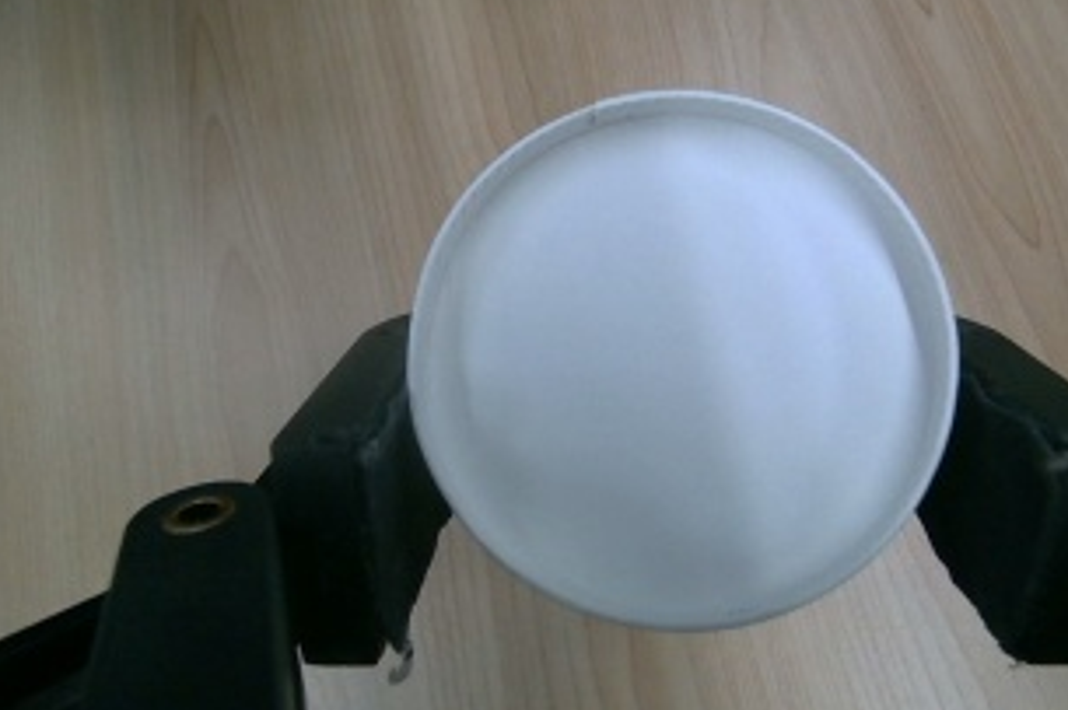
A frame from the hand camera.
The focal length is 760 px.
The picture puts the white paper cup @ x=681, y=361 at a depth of 78 mm.
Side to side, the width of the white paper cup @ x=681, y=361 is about 55 mm.
